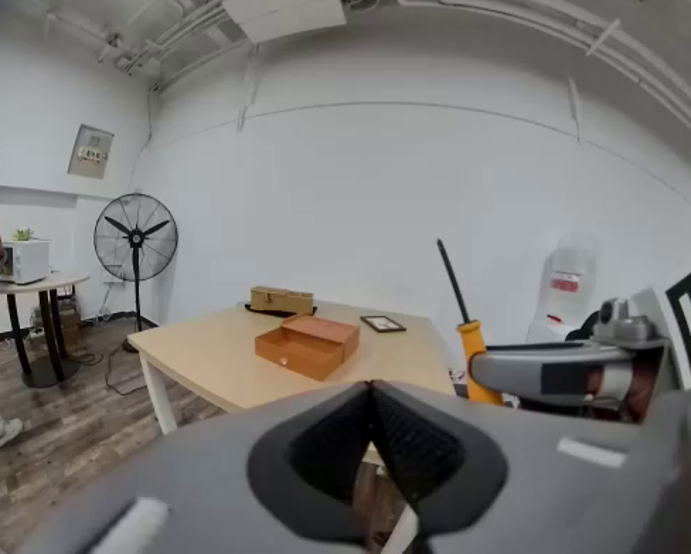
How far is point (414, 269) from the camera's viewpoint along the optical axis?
1212 mm

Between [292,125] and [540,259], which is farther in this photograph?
[292,125]

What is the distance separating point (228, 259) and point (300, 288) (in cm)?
70.3

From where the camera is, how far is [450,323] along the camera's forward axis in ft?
3.82

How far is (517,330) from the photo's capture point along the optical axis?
1.04 meters

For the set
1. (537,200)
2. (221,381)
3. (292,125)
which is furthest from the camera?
(292,125)

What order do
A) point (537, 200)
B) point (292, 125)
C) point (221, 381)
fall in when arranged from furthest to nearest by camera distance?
point (292, 125) > point (537, 200) > point (221, 381)

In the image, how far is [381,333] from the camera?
88.6 cm

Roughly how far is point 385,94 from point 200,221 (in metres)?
1.81

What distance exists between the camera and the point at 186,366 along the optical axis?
472 millimetres

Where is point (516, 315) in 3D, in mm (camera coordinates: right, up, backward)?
(1012, -228, -1040)

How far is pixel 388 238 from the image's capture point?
1244 mm

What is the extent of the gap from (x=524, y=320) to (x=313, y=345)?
1.23 metres

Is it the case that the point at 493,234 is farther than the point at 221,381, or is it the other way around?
the point at 493,234

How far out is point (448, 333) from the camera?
3.844ft

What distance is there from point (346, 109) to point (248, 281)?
142.8 cm

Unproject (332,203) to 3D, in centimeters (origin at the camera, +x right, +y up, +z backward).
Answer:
(-8.9, 47.4, -133.3)

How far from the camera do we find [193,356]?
1.728 feet

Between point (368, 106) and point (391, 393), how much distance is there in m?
1.65

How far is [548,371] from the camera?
8.9cm

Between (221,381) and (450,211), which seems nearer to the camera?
(221,381)

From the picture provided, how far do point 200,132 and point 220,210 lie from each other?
97.2 centimetres

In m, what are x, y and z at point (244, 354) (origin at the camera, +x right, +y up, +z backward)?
(-0.305, -0.232, -0.592)
